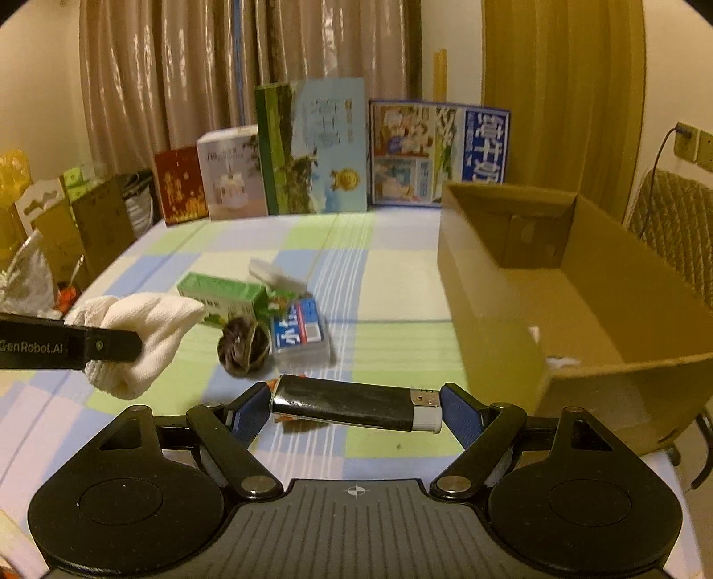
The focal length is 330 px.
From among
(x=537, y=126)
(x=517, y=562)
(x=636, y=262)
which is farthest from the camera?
(x=537, y=126)

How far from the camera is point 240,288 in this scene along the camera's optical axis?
1.149 feet

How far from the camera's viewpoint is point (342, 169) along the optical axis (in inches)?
23.36

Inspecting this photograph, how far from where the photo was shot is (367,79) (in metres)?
1.24

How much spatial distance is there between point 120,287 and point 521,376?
57.9 cm

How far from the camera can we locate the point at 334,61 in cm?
114.0

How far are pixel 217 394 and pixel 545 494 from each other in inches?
12.06

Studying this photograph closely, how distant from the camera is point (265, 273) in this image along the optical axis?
373 millimetres

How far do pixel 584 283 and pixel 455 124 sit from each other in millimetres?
378

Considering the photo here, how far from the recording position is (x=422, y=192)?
644 millimetres

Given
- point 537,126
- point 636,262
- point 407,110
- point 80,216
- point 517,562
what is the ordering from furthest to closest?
1. point 80,216
2. point 537,126
3. point 407,110
4. point 636,262
5. point 517,562

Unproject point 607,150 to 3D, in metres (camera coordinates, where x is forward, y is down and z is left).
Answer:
(0.615, -0.414, -0.661)

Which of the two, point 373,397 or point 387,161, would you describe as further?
point 387,161

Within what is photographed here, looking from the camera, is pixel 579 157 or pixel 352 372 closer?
pixel 352 372

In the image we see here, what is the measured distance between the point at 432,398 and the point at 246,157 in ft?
1.96

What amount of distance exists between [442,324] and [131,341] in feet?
1.02

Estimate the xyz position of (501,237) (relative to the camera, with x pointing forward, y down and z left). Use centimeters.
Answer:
(43.2, -10.0, -20.5)

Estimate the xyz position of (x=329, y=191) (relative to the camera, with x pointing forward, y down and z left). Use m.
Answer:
(0.620, -0.226, 0.051)

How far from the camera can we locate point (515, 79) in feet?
1.79

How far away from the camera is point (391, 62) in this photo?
1.17 metres

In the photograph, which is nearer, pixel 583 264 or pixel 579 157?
pixel 583 264

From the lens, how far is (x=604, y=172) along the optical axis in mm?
653

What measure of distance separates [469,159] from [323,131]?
0.942 ft
